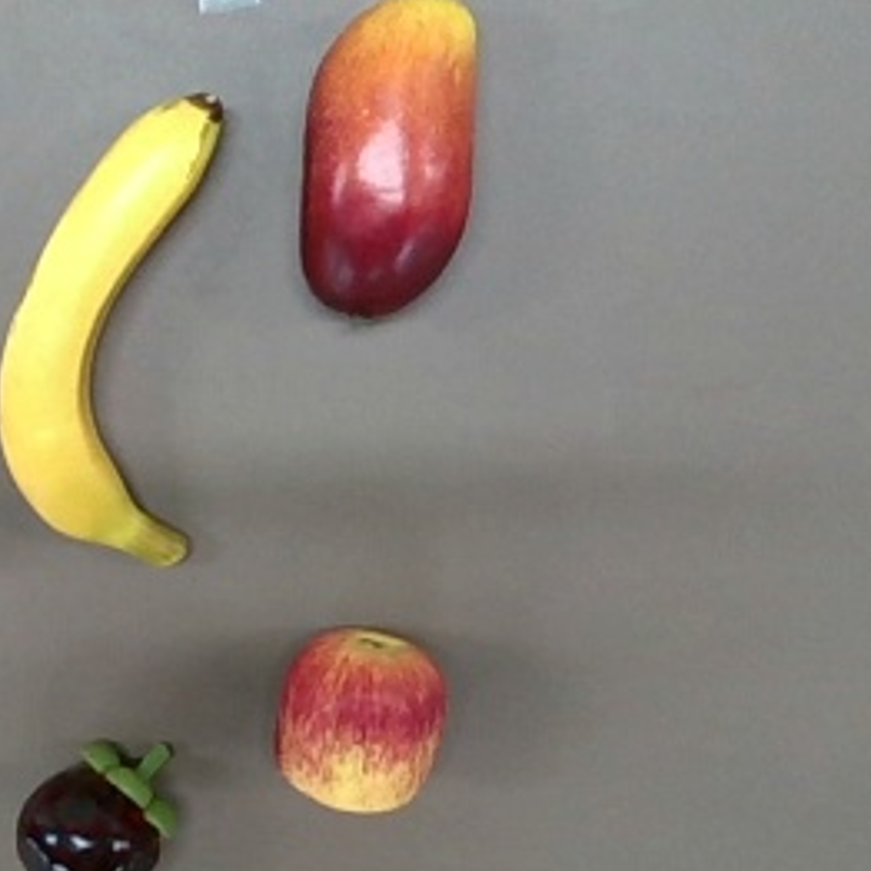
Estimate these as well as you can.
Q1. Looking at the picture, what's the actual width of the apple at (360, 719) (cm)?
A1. 6.5

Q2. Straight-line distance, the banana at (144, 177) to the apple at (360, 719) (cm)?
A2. 22.4

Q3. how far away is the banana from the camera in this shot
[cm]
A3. 48.7

